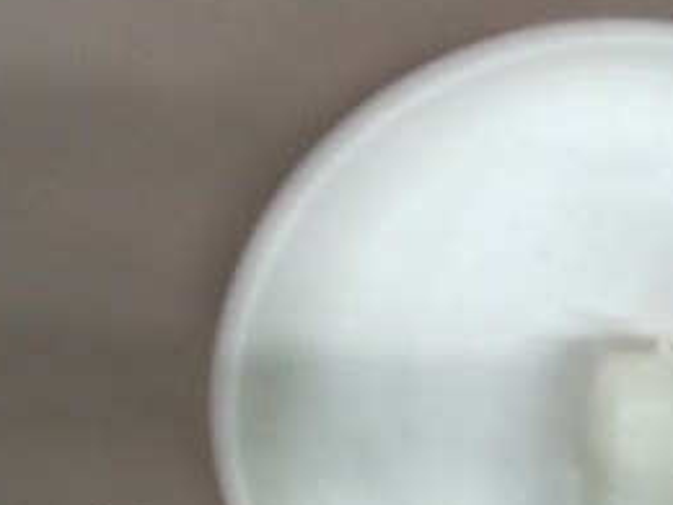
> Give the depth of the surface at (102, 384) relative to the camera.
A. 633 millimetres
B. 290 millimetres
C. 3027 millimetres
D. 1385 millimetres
B
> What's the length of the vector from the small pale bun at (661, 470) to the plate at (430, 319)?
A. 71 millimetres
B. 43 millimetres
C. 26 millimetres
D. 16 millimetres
A
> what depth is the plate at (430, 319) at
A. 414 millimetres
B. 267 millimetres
B
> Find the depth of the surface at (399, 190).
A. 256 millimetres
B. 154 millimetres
A
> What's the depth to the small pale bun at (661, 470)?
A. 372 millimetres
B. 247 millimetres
B
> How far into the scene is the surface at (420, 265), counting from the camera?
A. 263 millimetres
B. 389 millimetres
A
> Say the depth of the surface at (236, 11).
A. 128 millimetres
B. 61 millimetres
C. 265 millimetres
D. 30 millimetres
C
